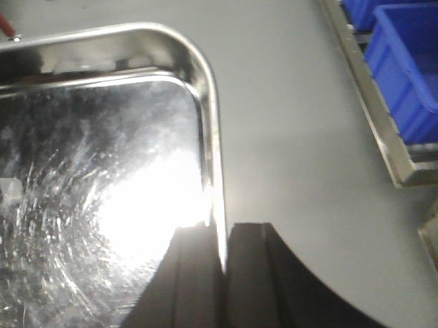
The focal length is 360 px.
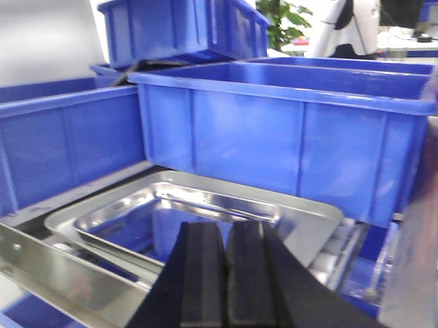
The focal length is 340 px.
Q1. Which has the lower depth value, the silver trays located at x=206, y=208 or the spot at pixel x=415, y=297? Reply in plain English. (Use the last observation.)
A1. the spot at pixel x=415, y=297

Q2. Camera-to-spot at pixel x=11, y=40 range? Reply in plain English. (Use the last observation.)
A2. Approximately 0.927 m.

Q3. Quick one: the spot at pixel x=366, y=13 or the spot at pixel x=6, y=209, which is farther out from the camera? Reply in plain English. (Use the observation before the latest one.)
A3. The spot at pixel x=366, y=13, it's more distant.

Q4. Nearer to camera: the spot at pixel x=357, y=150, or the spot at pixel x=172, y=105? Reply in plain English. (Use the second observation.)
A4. Pretty sure it's the spot at pixel x=357, y=150.

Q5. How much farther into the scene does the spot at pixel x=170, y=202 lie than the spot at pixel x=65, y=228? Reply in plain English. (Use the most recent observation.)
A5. About 0.101 m.

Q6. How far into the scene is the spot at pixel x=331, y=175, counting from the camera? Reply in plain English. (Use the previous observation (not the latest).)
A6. Around 1.200 m.

